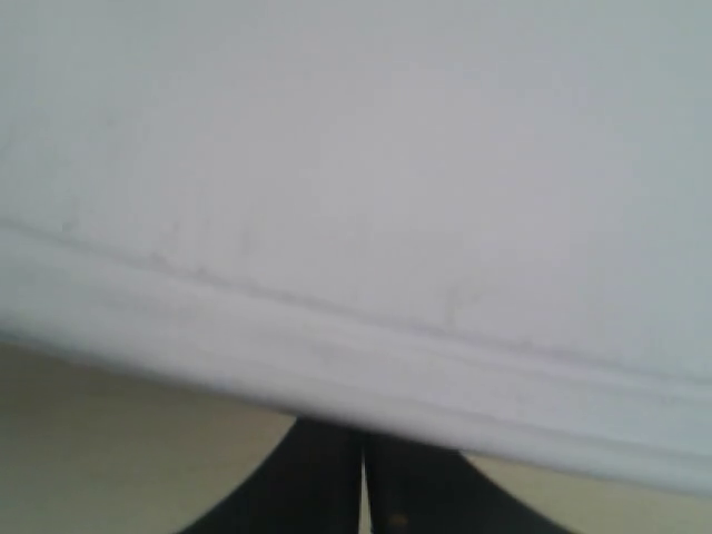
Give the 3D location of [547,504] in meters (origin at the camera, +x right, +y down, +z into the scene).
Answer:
(0.047, 0.063, 0.135)

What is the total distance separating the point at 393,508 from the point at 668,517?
104mm

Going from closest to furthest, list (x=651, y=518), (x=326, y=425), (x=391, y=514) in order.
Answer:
(x=391, y=514) → (x=326, y=425) → (x=651, y=518)

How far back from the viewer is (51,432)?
0.144 m

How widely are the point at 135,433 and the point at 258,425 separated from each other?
33 millimetres

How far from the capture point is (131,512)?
5.56 inches

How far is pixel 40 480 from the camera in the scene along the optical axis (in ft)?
0.471

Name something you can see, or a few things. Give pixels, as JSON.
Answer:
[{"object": "white container", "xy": [356, 167]}]

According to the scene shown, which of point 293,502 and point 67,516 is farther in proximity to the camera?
point 67,516

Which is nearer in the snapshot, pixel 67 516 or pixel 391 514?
pixel 391 514

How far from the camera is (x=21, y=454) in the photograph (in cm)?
14.4

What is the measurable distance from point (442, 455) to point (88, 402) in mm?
105

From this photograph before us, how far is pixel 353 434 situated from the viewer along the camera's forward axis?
0.290ft

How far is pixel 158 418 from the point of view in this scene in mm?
143

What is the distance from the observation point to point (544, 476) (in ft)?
0.446

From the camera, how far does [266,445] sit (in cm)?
13.9

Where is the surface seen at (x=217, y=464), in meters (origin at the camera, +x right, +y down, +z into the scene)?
(-0.035, 0.055, 0.140)

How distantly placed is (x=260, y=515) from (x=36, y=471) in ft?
0.368
